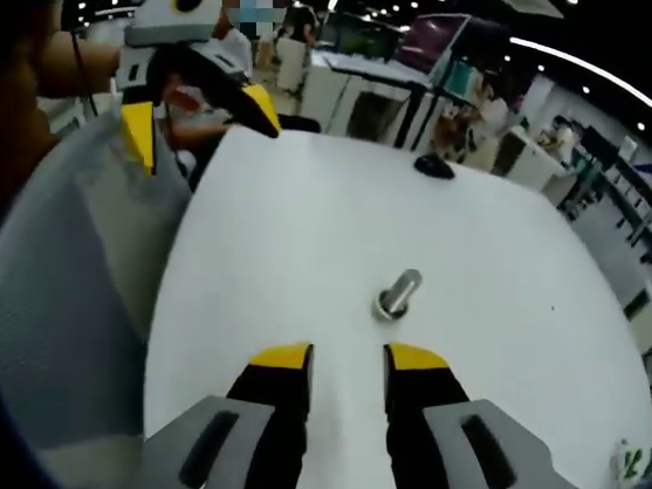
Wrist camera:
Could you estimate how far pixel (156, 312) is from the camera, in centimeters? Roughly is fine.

Around 20cm

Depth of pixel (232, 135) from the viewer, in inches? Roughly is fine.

Around 18in

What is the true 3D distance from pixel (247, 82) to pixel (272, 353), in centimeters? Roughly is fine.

Around 20cm

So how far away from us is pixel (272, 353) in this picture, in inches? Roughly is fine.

Around 4in

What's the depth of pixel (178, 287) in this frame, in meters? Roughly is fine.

Around 0.22m

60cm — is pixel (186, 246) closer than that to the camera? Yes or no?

Yes

